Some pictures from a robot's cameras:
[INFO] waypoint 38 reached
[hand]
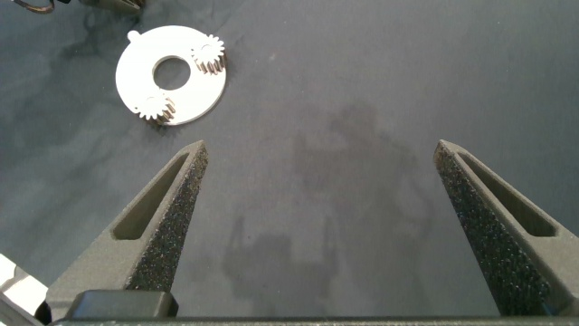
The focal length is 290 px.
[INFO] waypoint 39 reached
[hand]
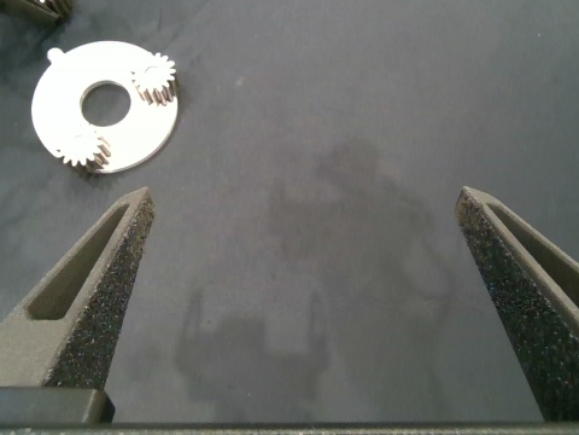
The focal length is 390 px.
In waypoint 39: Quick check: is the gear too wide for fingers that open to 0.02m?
Yes

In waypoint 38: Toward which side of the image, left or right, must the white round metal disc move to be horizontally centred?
right

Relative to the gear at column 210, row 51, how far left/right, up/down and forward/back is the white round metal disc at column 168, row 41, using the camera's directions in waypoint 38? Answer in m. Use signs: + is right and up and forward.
[-0.060, 0.018, 0.014]

